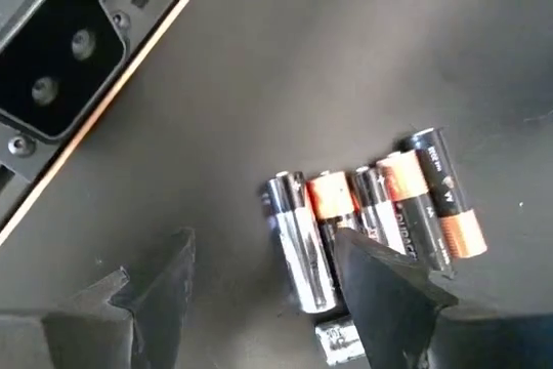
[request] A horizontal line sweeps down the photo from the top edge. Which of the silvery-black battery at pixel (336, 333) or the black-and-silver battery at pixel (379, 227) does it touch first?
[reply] the black-and-silver battery
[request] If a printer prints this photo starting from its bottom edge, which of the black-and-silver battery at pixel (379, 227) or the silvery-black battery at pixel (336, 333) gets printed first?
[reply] the silvery-black battery
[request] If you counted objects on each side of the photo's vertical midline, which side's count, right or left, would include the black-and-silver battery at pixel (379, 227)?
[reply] right
